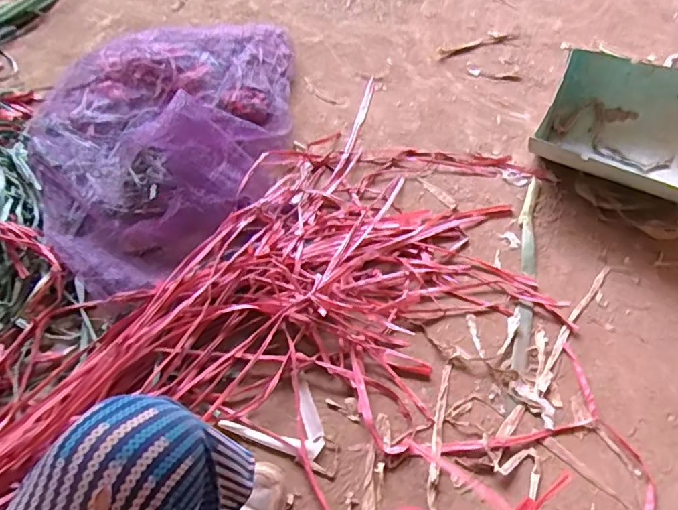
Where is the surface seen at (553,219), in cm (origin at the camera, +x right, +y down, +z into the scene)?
(43.0, -7.1, 98.0)

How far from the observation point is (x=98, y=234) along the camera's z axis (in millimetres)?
958

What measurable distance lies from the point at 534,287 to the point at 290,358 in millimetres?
459

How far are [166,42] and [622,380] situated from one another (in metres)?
1.127

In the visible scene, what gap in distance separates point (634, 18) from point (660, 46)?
0.126m

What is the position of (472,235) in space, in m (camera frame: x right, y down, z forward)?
(0.261, -0.037, 0.967)

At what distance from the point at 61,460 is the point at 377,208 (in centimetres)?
73.0

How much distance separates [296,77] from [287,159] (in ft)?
0.790

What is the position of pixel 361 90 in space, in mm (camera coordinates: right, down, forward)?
(56, -382, 1190)

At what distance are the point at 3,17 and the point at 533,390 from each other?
4.763 feet

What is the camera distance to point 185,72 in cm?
111.5

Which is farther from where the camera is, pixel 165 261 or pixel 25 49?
pixel 25 49

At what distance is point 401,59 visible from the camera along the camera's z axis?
4.104ft

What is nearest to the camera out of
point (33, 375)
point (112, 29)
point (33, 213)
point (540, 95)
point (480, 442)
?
point (480, 442)

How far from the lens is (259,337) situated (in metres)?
0.822

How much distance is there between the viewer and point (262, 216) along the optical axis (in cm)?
91.7

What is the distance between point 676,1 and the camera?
1.351 m

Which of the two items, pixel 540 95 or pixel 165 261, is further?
pixel 540 95

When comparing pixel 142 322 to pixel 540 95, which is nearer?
pixel 142 322

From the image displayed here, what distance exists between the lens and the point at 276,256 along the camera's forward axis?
0.886 meters

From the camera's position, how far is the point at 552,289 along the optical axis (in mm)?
895

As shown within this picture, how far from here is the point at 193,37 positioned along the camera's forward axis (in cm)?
116.7

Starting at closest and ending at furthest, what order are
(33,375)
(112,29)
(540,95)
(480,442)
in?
(480,442)
(33,375)
(540,95)
(112,29)
